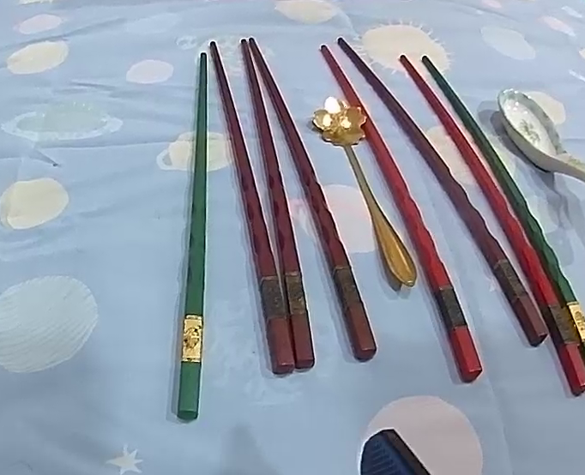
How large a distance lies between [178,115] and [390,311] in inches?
6.24

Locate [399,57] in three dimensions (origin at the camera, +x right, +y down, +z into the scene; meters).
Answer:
(0.078, -0.121, 0.342)

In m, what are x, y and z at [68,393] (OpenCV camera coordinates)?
(-0.079, 0.056, 0.171)

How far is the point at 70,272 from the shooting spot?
20.7 centimetres

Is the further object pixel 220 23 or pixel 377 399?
pixel 220 23

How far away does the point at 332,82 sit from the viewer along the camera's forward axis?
1.031 ft

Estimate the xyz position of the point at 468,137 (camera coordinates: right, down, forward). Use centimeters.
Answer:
(10.5, -5.7, 29.2)

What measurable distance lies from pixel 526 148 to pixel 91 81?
0.265m

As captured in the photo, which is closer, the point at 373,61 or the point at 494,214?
the point at 494,214

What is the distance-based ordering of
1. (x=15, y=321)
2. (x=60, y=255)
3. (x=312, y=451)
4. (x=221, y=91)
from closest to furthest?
(x=312, y=451)
(x=15, y=321)
(x=60, y=255)
(x=221, y=91)

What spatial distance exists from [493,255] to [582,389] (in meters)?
0.072

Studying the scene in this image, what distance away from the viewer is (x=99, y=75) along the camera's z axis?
30.9 cm

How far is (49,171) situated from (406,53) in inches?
9.71

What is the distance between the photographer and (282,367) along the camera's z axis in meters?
0.184

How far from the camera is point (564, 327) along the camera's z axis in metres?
0.205

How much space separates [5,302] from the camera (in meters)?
0.194

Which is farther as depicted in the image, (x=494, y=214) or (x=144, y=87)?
(x=144, y=87)

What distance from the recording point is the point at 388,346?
19.8 centimetres

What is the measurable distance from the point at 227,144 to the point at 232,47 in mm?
104

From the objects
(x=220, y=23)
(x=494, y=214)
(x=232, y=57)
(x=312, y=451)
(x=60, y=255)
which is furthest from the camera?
(x=220, y=23)

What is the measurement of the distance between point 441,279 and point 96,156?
0.178 m

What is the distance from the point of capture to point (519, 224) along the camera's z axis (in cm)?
24.8

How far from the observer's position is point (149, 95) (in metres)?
0.296
